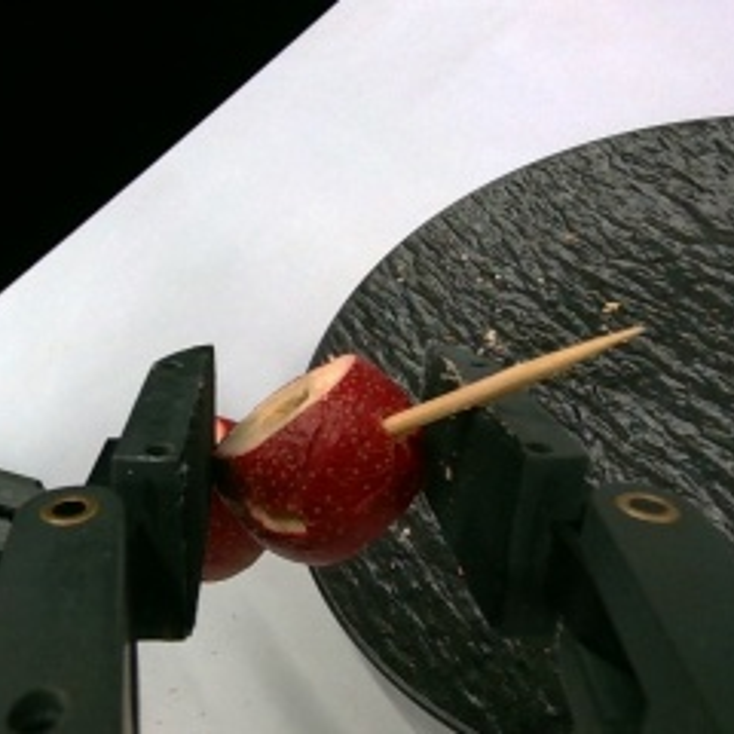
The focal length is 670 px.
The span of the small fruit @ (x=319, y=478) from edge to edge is 27 mm.
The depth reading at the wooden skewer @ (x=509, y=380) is 83 mm.
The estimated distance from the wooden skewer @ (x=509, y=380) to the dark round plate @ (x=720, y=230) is 167 mm.
